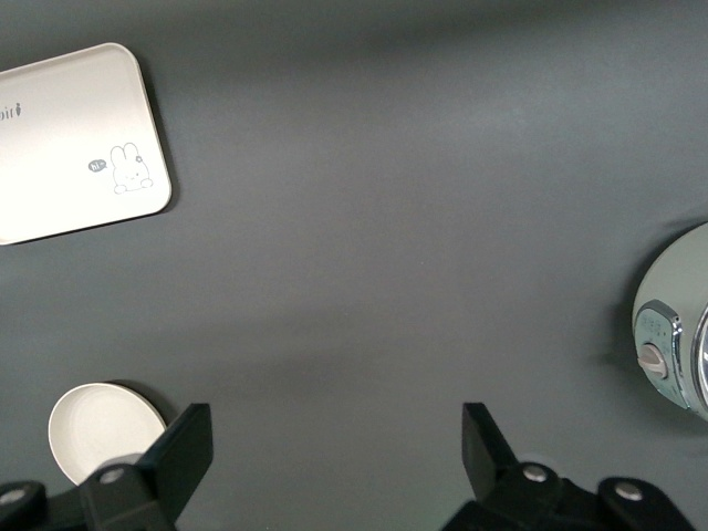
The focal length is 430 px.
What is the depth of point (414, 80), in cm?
52.7
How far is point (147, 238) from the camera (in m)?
0.61
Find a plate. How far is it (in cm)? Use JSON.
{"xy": [100, 431], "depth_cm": 67.7}
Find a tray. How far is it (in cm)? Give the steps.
Position in the image: (77, 144)
Edge pixels: (53, 59), (89, 227)
Size in pixels = sqrt((89 - 53)^2 + (227 - 59)^2) = 172 px
Real size ≈ 22.7 cm
Depth = focal length * real size / size in pixels = 430 * 22.7 / 172 = 56.8 cm
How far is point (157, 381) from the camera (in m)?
0.65
